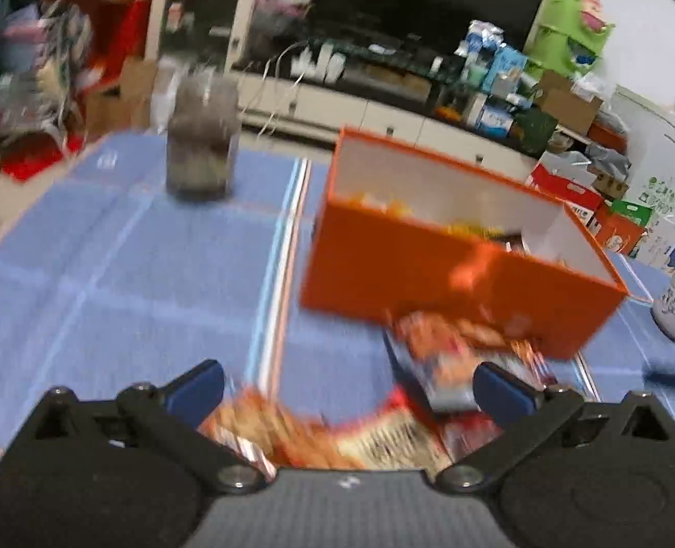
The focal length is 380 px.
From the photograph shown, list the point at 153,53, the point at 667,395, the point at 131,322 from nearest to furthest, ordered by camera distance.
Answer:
the point at 131,322 < the point at 667,395 < the point at 153,53

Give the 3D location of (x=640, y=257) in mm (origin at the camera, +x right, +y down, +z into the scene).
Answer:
(1666, -89, 1627)

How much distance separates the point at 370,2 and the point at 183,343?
174.8 cm

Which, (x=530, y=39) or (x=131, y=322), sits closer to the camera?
(x=131, y=322)

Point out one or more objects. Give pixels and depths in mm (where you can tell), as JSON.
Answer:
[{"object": "orange box", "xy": [443, 274], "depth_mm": 279}, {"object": "orange-red packet", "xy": [299, 428]}, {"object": "dark jar", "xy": [201, 146], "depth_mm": 352}, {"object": "blue tablecloth", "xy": [109, 279], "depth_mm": 285}]

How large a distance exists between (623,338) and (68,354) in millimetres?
603

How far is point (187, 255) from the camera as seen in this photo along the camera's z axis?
0.333 metres

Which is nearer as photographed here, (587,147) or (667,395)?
(667,395)

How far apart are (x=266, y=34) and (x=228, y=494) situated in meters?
1.723

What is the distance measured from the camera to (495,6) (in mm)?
1338

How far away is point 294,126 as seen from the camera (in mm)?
1498

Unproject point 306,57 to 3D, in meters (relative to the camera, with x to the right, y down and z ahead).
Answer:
(-0.132, -0.883, 1.385)

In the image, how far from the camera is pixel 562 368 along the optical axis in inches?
13.14

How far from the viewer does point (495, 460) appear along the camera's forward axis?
0.207ft

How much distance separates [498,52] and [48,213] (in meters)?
1.704

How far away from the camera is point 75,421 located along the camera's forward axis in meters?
0.069

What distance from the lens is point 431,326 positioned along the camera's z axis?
26.2 cm

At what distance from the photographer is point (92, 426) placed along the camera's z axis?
0.223 ft
